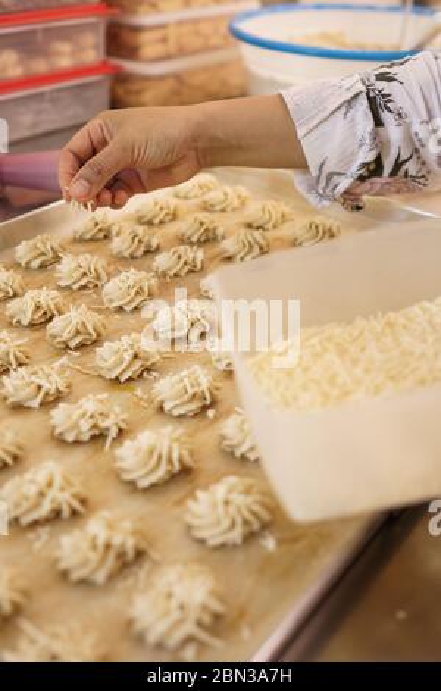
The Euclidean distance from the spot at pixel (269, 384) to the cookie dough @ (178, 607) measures 11.2 cm.
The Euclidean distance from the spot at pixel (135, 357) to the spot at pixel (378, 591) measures 18.7 cm.
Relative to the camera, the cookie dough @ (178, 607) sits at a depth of 46.2 cm.
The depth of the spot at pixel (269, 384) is 51.7 cm.
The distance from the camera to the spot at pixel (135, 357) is 59.6 cm.
